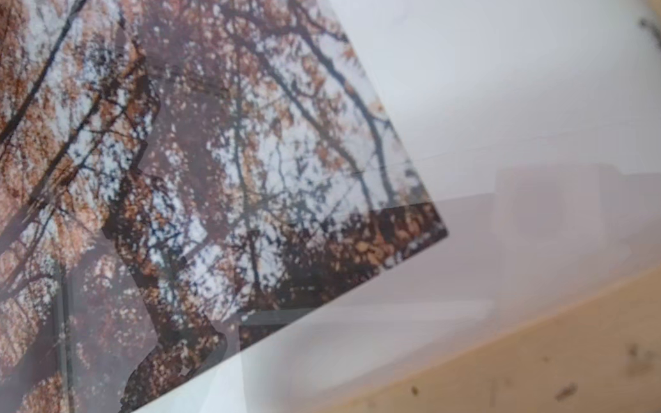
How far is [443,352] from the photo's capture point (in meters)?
0.10

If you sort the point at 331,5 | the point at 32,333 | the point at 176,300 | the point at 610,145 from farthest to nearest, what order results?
the point at 32,333
the point at 176,300
the point at 331,5
the point at 610,145

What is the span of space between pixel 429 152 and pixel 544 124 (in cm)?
2.4

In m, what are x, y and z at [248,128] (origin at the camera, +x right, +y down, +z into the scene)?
(-0.023, -0.020, 0.124)

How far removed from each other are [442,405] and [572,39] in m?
0.07

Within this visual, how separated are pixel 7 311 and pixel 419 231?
182 mm

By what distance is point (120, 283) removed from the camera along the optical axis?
5.86 inches

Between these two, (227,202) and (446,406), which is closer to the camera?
(446,406)

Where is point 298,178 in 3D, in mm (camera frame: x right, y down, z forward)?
(-9, -7, 116)

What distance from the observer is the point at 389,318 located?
0.10m

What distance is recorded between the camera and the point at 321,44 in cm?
11.3

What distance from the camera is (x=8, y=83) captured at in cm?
17.9

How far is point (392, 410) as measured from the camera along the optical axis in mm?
92

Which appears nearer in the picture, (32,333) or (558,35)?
(558,35)

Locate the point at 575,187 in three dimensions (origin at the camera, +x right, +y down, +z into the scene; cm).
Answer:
(4.9, -0.3, 8.7)

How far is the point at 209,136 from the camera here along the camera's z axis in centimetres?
13.1

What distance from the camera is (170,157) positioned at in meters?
0.14

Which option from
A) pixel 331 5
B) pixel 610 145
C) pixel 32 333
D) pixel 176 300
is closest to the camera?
pixel 610 145

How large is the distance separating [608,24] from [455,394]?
0.07 metres

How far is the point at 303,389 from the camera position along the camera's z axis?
0.374ft

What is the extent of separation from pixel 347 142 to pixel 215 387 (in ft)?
0.26

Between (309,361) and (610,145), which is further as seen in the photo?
(309,361)

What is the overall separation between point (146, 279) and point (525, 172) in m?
0.12
